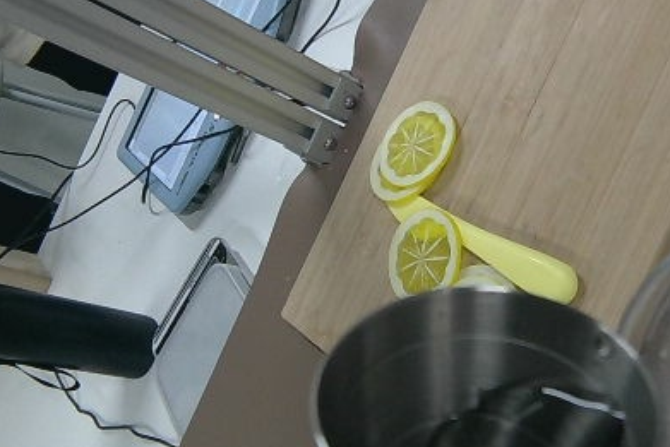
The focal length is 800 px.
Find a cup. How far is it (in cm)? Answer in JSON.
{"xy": [484, 417], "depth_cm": 18.3}
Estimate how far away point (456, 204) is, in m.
0.46
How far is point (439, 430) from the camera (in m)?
0.18
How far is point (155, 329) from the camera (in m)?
0.88
